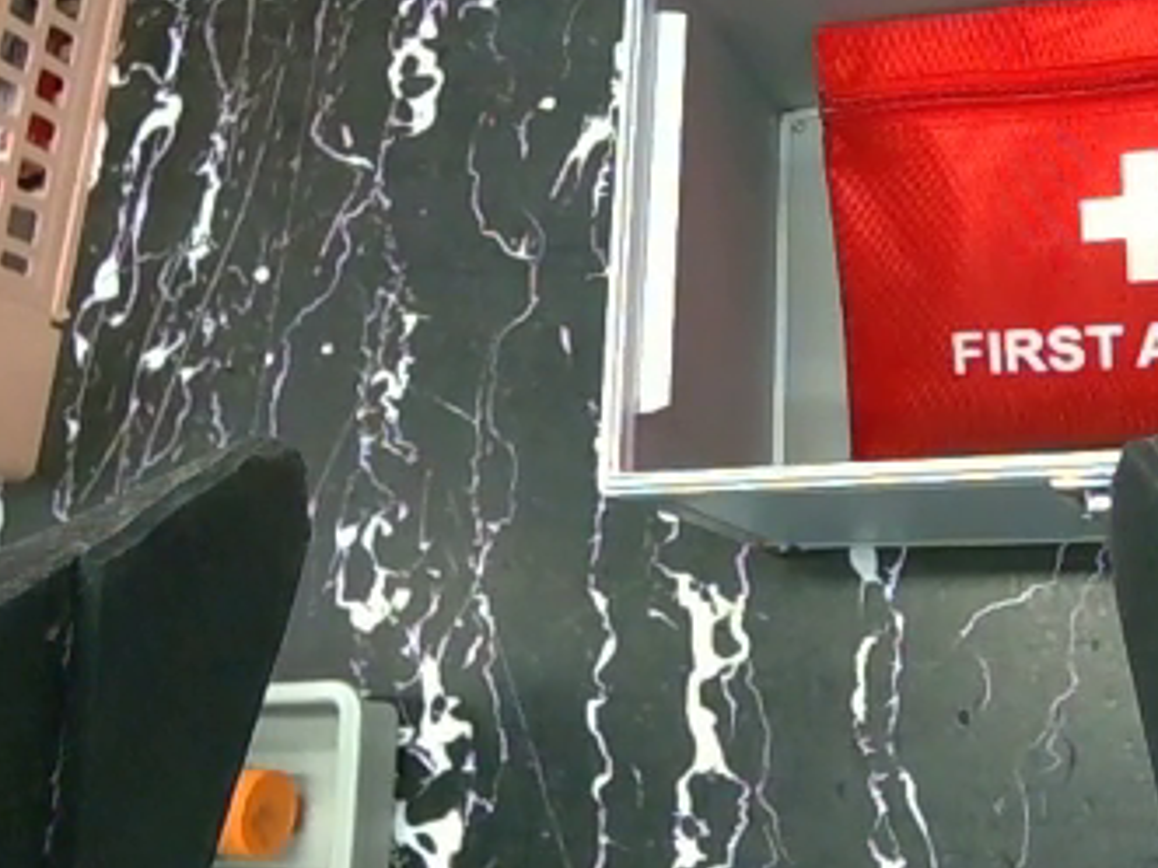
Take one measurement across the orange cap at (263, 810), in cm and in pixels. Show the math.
Real size ≈ 2.9 cm
Edge pixels: (252, 858), (274, 770)
Size in pixels = √((274 − 252)² + (858 − 770)²) = 91 px
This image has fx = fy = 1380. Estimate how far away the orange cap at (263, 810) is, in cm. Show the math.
Distance = focal length × real size ÷ size in pixels = 1380 × 2.9 ÷ 91 = 44.0 cm
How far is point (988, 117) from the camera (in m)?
0.40
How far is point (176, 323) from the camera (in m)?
0.56
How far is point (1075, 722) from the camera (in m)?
0.40
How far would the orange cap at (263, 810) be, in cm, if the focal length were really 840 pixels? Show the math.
Distance = focal length × real size ÷ size in pixels = 840 × 2.9 ÷ 91 = 26.8 cm
